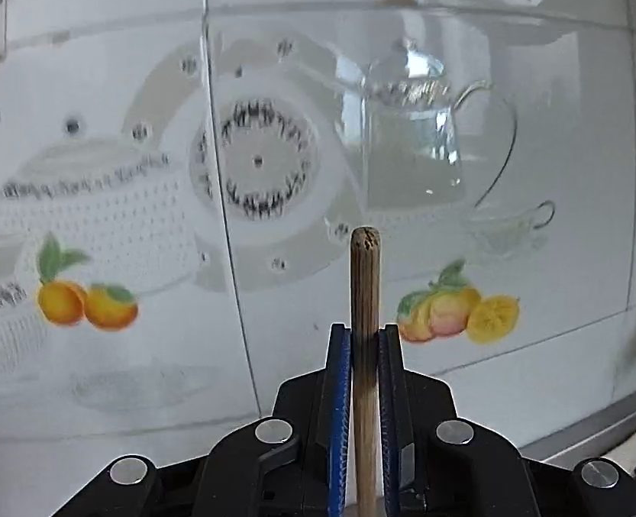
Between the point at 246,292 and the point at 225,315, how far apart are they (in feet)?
0.065

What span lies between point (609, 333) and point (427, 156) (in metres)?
0.253

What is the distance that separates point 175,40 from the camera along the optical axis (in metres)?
0.233

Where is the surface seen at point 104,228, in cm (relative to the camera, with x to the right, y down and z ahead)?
(-12.3, -1.5, 25.2)

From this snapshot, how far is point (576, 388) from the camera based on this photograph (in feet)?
1.232

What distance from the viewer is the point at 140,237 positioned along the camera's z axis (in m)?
0.258

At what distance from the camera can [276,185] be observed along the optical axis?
0.880 ft

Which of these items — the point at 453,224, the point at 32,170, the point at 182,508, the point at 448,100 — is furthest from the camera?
the point at 453,224

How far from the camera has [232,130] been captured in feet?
0.834

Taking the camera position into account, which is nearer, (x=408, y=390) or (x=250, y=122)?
(x=408, y=390)

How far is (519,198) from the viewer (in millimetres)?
307

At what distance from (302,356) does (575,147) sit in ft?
0.815

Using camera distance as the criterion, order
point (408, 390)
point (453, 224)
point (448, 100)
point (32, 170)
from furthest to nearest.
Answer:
point (453, 224) → point (448, 100) → point (32, 170) → point (408, 390)

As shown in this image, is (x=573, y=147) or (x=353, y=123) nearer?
(x=353, y=123)

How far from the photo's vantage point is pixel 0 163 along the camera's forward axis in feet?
0.743

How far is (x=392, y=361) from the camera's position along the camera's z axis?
105mm

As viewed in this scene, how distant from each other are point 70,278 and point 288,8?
7.96 inches

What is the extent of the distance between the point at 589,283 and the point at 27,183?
41.4 cm

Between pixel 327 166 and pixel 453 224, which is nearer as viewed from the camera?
pixel 327 166

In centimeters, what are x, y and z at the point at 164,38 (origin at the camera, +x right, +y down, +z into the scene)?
(-8.8, -11.9, 23.1)

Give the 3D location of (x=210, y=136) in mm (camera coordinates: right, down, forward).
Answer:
(-61, -67, 252)

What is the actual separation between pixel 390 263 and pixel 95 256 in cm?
18.2

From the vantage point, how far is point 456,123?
0.926ft
